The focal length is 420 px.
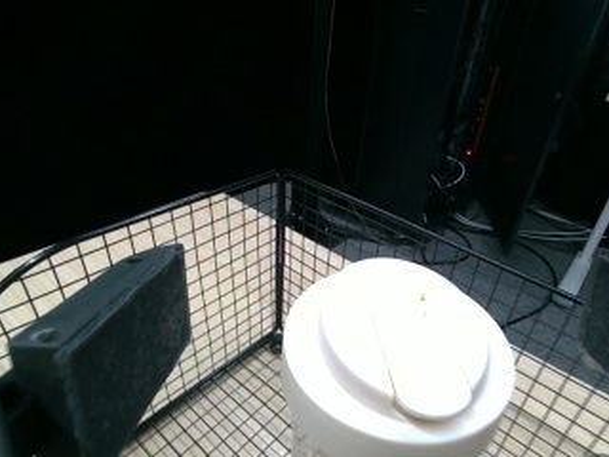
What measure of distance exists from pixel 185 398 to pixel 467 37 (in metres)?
1.44

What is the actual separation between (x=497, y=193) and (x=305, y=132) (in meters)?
0.82

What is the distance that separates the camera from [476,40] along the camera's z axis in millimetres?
1425

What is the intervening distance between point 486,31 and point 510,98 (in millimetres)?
256

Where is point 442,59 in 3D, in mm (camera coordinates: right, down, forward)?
(456, -556, 1325)

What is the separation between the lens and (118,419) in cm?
6.9

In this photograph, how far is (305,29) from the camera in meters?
1.36

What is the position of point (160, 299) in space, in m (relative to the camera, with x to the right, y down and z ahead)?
(-0.027, 0.013, 0.081)

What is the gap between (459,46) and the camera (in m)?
1.29

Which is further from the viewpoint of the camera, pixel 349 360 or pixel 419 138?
pixel 419 138

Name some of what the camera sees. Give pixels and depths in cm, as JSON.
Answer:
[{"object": "lid", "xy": [400, 362], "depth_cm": 12.6}]

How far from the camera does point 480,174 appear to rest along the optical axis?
181.8 centimetres

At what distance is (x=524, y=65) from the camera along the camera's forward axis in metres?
1.31

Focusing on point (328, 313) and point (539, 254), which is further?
point (539, 254)

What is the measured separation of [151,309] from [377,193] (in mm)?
1664

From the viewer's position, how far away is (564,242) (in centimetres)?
175.3

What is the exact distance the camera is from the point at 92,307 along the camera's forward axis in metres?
0.07

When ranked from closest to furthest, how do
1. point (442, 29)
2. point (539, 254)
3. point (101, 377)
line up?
point (101, 377), point (442, 29), point (539, 254)
